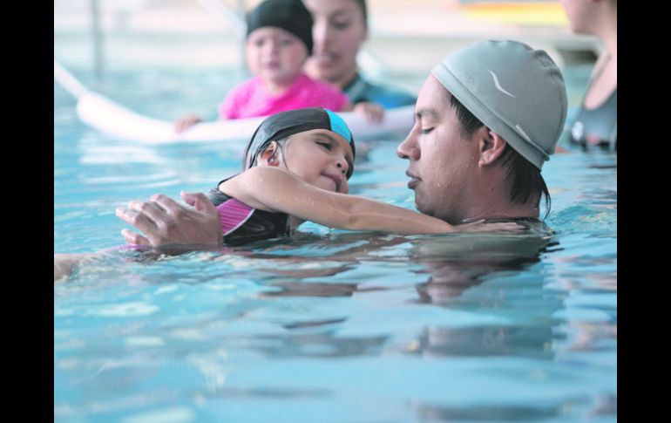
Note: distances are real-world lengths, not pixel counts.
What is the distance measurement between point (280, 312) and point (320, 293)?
17 centimetres

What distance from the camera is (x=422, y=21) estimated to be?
42.2ft

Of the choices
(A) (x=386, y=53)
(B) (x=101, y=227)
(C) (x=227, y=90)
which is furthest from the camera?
(A) (x=386, y=53)

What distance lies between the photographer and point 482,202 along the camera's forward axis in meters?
2.99

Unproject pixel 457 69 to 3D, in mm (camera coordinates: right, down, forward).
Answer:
(380, -441, 2928)

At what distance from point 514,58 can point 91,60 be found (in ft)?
31.0

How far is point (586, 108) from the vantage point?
542 cm

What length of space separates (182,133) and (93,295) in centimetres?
342

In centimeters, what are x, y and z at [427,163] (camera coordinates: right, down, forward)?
(29, -15, 295)

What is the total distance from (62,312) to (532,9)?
36.3ft

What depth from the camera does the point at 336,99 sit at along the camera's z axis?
593cm

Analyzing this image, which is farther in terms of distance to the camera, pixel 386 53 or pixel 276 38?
pixel 386 53

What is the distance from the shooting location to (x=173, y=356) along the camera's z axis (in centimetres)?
196

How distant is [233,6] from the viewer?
14.3 meters

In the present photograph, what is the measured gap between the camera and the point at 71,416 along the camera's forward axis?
1.71 meters

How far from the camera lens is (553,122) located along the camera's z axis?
9.61ft

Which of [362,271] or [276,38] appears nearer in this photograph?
[362,271]

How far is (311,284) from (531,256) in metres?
0.68

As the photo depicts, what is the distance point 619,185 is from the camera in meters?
2.99

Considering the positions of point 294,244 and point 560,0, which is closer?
point 294,244

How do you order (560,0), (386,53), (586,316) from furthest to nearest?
(386,53) > (560,0) > (586,316)

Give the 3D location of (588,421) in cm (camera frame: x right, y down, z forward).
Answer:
(45, 38, 168)

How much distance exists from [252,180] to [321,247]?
0.95 ft
